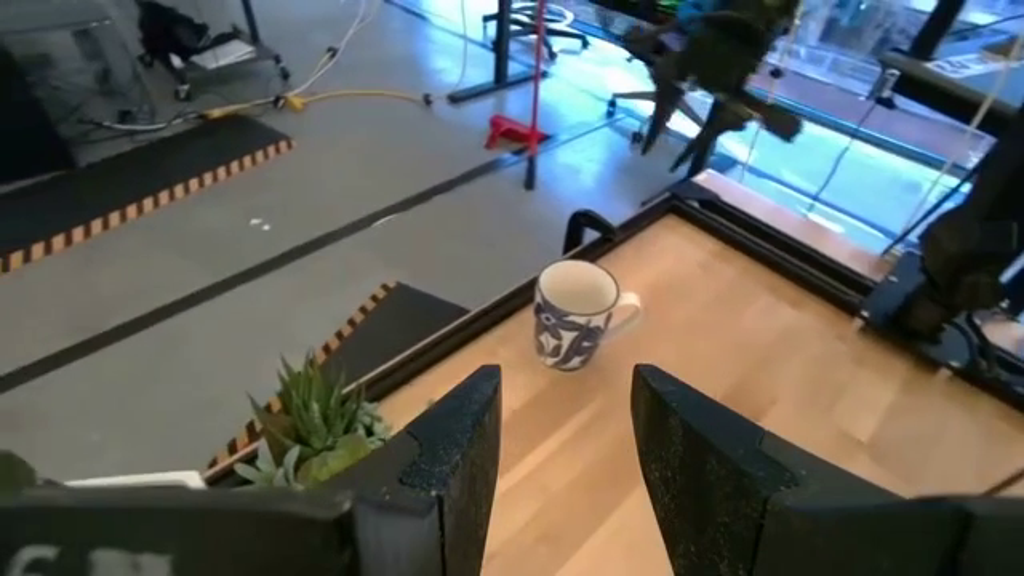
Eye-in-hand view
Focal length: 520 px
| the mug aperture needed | 108 millimetres |
